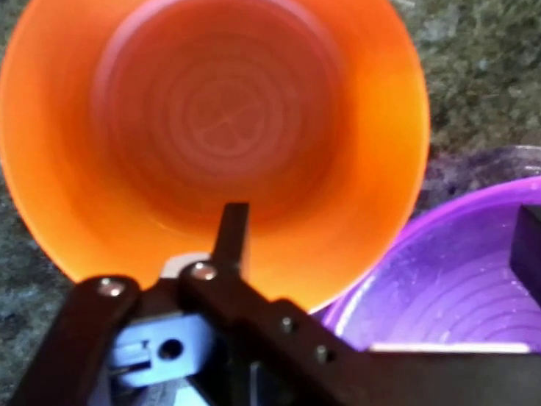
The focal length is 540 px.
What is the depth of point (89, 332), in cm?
9.7
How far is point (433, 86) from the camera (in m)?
0.197
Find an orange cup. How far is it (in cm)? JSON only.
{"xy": [212, 85], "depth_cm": 19.1}
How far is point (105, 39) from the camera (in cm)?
17.5
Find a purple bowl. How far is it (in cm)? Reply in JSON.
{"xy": [440, 282], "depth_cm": 21.6}
